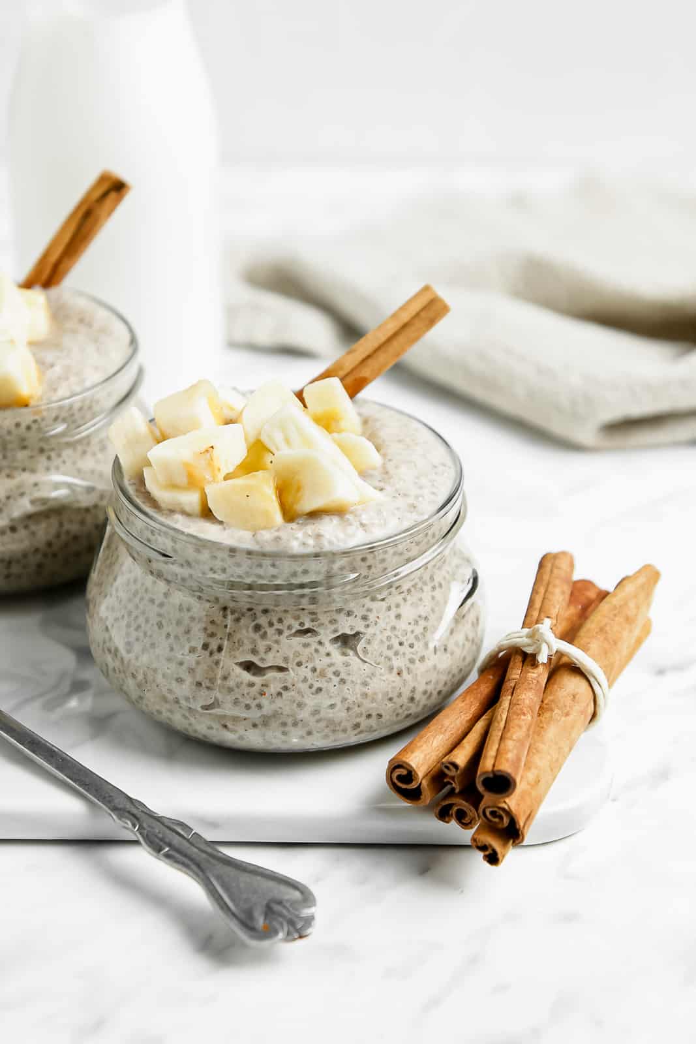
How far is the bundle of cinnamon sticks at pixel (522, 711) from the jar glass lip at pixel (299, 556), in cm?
7.1 cm

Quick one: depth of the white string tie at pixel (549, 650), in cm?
50.0 cm

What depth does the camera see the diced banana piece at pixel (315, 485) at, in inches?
18.4 in

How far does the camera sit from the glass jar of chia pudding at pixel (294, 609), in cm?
47.5 cm

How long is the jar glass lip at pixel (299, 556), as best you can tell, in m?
0.082 m

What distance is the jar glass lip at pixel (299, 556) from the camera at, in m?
0.464 m

